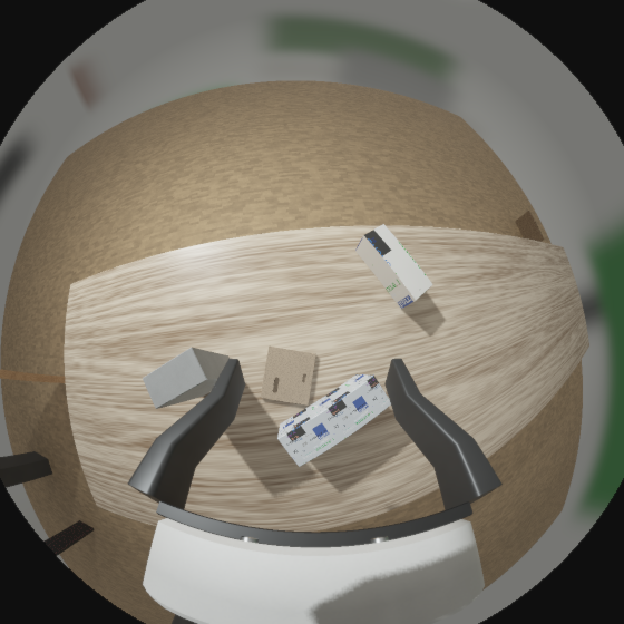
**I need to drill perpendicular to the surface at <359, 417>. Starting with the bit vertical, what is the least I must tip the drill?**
0°.

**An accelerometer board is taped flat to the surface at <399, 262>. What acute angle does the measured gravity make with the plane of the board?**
90°.

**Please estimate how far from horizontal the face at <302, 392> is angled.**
0°.

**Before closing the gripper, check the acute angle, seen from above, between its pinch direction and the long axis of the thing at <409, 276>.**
54°.

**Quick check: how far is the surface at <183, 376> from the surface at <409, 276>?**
33.0 cm.

